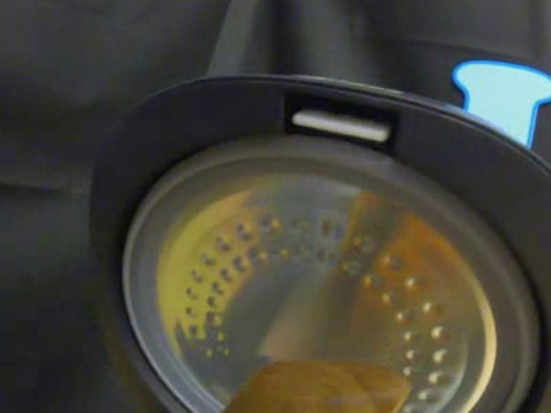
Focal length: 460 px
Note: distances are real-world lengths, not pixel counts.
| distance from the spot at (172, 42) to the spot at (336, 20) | 32.8 cm |
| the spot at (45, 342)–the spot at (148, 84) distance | 59.9 cm |
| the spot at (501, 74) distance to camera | 64.0 cm |
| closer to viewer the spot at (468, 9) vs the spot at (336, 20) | the spot at (468, 9) |
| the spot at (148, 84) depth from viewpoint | 81.8 cm |
